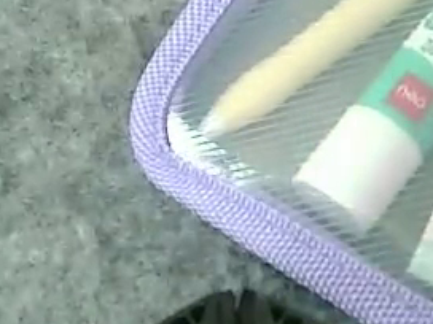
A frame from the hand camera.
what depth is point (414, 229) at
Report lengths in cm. Somewhere near 14.4cm.
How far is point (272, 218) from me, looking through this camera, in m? It's 0.145m away.
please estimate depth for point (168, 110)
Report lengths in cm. Around 15.7cm.
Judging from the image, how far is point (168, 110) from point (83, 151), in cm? Roughly 2.2cm in a straight line.
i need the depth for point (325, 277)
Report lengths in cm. It's about 13.9cm away.
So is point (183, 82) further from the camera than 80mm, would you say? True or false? true
